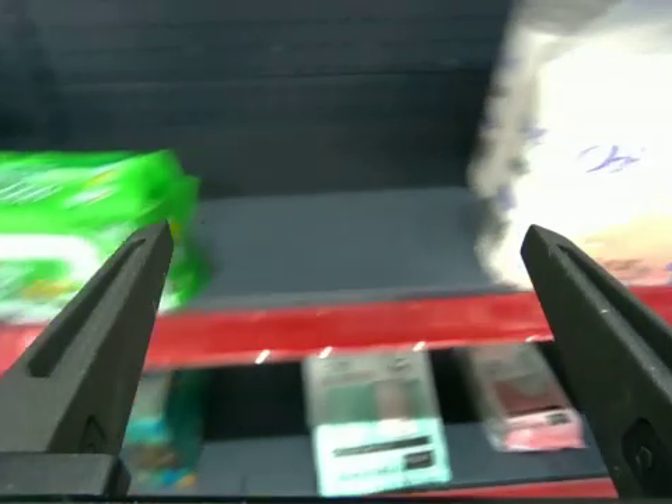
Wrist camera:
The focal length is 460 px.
Operator: the green pack at x=23, y=240 further from lens than the surface at x=209, y=93
Write 1 for yes and 0 for no.
Robot: 0
Operator: the surface at x=654, y=388 further from lens than the surface at x=423, y=200
Write 1 for yes and 0 for no.
Robot: 0
Operator: the surface at x=459, y=360 further from lens than the surface at x=276, y=86
Write 1 for yes and 0 for no.
Robot: 1
Operator: the surface at x=58, y=268 further from lens than the surface at x=178, y=77
Write 1 for yes and 0 for no.
Robot: 0
Operator: Calculate the distance from the green pack at x=23, y=240 to the surface at x=459, y=360.
Robot: 0.663 metres
Operator: Tell me how far it is between the surface at x=209, y=93 and the surface at x=654, y=388.
Robot: 0.533 metres
